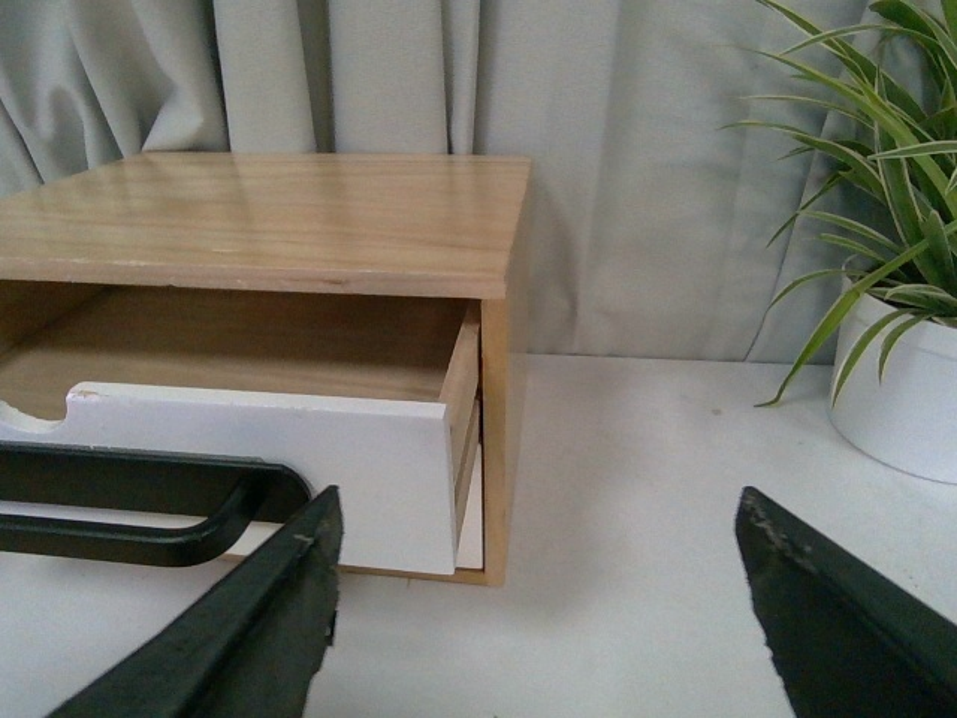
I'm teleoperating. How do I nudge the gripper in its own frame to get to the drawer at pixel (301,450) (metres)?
0.071 to the left / 0.061 down / 0.091 forward

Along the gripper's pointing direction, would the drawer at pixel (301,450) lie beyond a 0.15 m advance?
no

